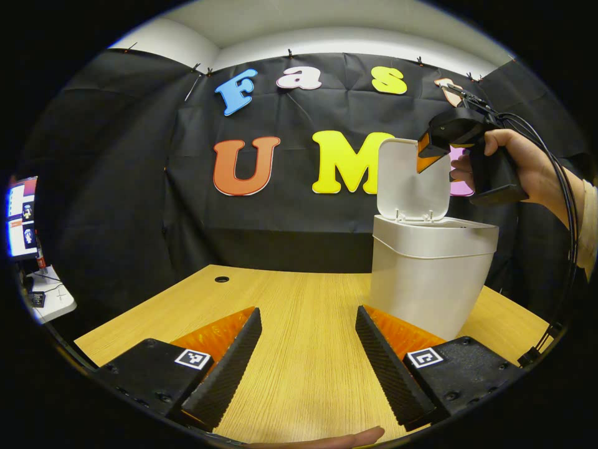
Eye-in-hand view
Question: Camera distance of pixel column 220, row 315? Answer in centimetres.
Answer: 43.9 cm.

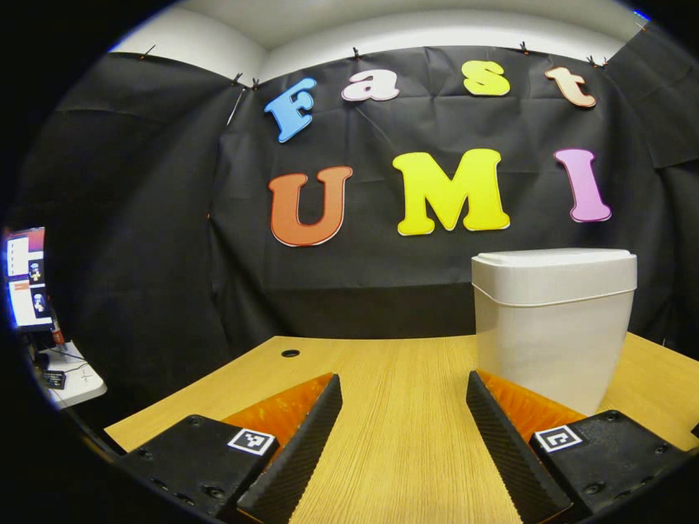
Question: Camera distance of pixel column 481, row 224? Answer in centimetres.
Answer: 75.7 cm.

